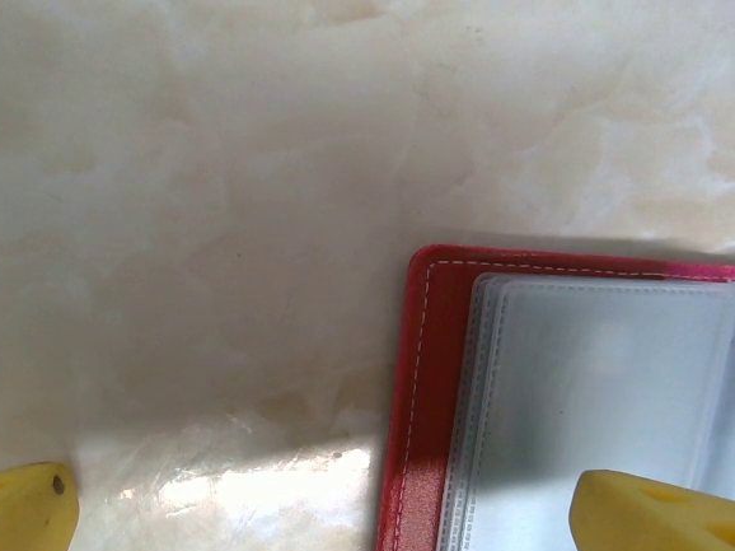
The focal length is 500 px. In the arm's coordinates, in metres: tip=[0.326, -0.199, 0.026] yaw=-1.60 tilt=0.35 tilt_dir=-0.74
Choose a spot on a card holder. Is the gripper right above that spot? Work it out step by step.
Card holder: at (411, 420)
Going straight down, the gripper lands at: (309, 459)
Offset right in the picture ≈ 0.020 m
Offset up in the picture ≈ 0.010 m
Picture right, in the arm's axes = (cos(yaw), sin(yaw)) = (cos(-1.60), sin(-1.60)) = (-0.029, -1.000)
Picture up, in the arm's axes = (-sin(yaw), cos(yaw)) = (1.000, -0.029)
Move = offset right × picture right + offset up × picture up = 0.020 × (-0.029, -1.000) + 0.010 × (1.000, -0.029) = (0.009, -0.020) m
New position = tip + move = (0.326, -0.199) + (0.009, -0.020) = (0.335, -0.219) m
Distance to move = √(0.009² + (-0.020)²) = 0.022 m
Lined up (within 0.02 m)? 0.022 ≥ 0.02, so no
